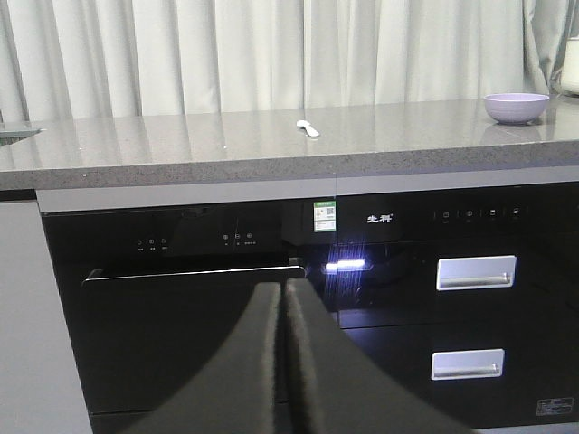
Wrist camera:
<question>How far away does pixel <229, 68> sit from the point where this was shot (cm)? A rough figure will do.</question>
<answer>143 cm</answer>
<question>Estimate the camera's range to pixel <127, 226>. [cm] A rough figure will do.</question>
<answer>92 cm</answer>
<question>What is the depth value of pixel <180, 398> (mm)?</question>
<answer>68 mm</answer>
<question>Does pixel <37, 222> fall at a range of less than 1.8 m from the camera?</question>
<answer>yes</answer>
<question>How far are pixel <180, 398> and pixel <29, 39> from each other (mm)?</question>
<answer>1646 mm</answer>
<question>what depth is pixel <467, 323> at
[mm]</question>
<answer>1016 mm</answer>
